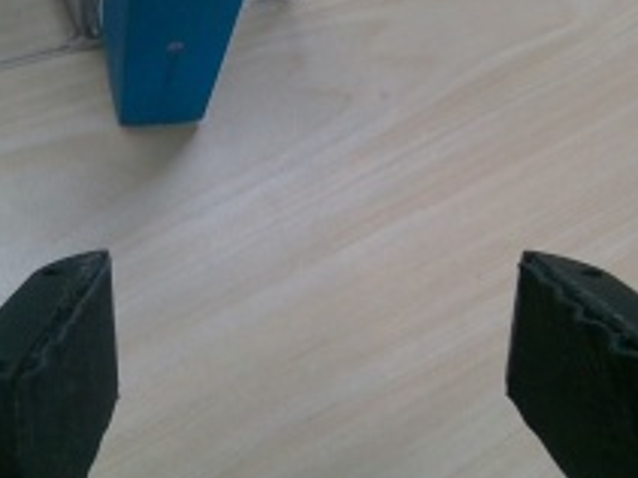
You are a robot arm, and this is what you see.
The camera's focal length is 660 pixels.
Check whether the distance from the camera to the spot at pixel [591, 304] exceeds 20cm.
No.
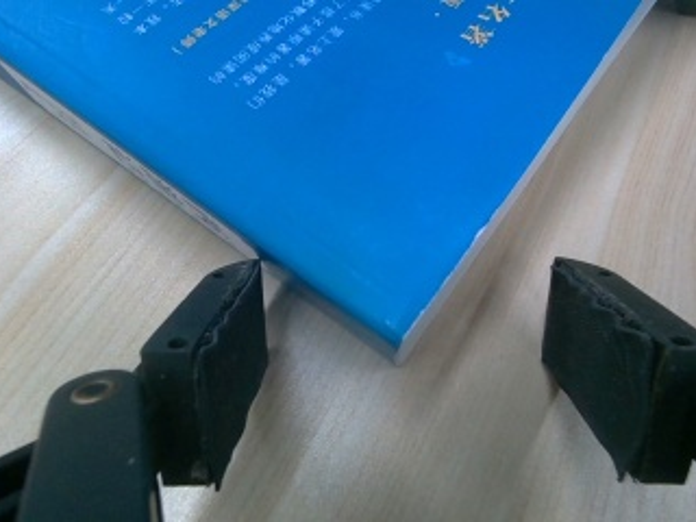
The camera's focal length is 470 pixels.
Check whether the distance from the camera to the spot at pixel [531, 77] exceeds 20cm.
No.
